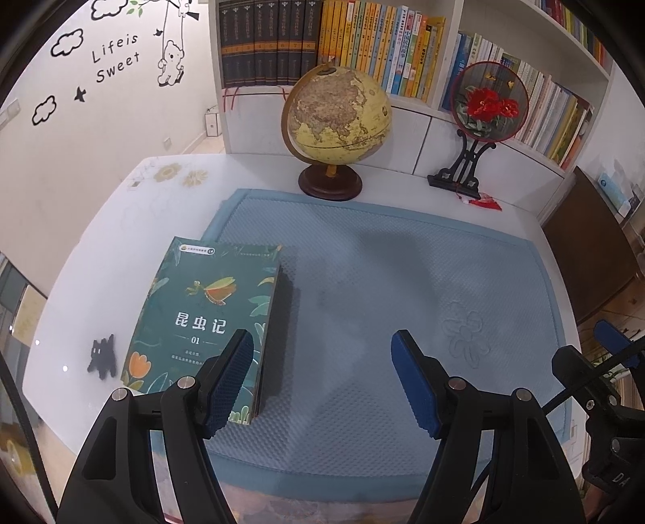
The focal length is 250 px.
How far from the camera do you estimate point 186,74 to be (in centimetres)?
144.1

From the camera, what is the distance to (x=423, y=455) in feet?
0.768

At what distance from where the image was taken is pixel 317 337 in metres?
0.324

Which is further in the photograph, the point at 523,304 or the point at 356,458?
the point at 523,304

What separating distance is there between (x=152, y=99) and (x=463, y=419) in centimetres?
220.6

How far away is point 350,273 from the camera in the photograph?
38.8 cm

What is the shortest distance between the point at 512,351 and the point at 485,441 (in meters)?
0.164

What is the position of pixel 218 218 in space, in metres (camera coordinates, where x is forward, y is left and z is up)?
(0.438, 0.192, 0.094)

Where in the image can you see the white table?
[101, 250]

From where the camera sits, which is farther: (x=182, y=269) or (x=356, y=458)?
(x=182, y=269)

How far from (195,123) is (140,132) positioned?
76.8 centimetres

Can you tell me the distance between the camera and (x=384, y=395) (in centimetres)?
28.3

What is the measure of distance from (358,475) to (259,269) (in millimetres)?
293

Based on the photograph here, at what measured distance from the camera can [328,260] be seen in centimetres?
39.8

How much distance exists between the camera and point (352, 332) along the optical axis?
33.2 cm

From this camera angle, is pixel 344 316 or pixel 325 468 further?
pixel 344 316

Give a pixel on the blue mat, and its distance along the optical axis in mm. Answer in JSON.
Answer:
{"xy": [403, 282], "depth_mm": 383}

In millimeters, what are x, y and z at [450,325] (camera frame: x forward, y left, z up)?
(344, -204, -89)

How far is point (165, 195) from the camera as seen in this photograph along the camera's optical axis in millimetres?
495
